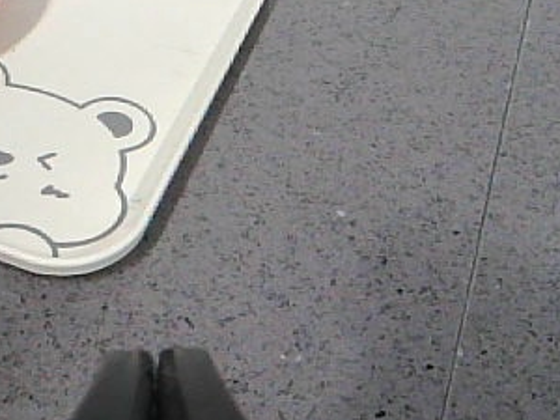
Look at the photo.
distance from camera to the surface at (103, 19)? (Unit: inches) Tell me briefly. Roughly 17.5 inches.
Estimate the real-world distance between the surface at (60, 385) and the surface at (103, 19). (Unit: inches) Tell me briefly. Around 8.3 inches.
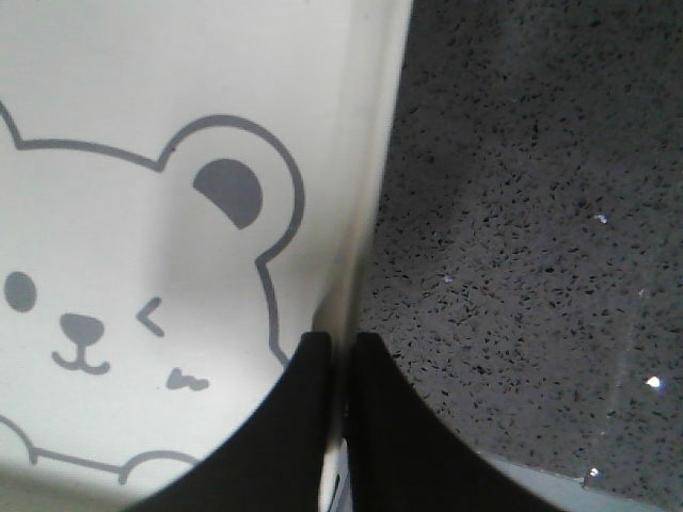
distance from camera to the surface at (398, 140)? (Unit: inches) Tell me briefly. Roughly 8.5 inches.
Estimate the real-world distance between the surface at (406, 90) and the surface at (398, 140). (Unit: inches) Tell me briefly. Around 0.8 inches.
